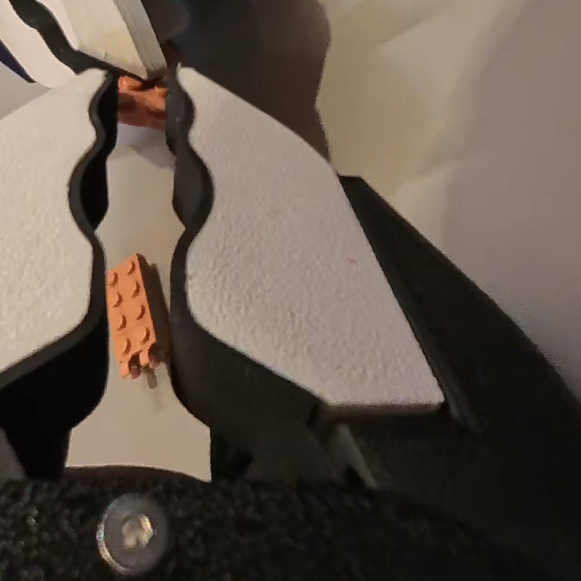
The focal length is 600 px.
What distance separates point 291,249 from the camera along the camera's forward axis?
0.279 ft

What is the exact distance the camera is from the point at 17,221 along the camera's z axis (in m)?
0.079

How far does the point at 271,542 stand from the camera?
0.057 metres

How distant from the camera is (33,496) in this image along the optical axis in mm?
54

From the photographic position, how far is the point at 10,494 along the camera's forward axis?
0.176ft

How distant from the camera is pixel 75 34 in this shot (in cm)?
13.1
